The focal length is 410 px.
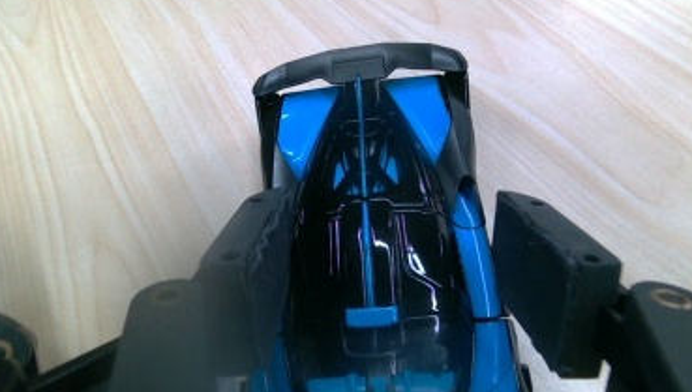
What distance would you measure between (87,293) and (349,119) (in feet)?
0.359

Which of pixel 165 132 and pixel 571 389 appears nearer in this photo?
pixel 571 389

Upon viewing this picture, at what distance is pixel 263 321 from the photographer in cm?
7.3

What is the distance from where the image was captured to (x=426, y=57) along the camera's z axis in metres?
0.114

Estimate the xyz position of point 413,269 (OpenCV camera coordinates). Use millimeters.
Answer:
(14, 15, 83)

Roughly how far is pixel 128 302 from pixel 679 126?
202 mm

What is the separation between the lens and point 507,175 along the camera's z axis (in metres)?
0.142

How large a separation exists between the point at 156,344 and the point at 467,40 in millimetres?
172

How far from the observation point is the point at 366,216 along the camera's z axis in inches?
3.43

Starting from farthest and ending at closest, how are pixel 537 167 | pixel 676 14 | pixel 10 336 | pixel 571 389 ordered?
pixel 676 14 > pixel 537 167 > pixel 571 389 > pixel 10 336

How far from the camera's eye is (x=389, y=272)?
0.082 meters

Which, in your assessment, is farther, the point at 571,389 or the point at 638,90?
the point at 638,90

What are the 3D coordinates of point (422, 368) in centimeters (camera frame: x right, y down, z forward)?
(1.5, 3.3, 7.6)

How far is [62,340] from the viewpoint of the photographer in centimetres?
13.3

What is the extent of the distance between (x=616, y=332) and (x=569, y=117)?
109 mm

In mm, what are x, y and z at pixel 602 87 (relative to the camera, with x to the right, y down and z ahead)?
(101, -43, 156)

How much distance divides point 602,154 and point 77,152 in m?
0.207

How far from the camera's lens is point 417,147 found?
0.099 metres

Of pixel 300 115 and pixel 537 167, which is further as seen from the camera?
pixel 537 167

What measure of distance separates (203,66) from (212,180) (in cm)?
6.6

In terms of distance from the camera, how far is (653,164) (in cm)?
13.7

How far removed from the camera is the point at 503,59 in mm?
170

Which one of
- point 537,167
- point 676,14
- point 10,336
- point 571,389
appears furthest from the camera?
point 676,14
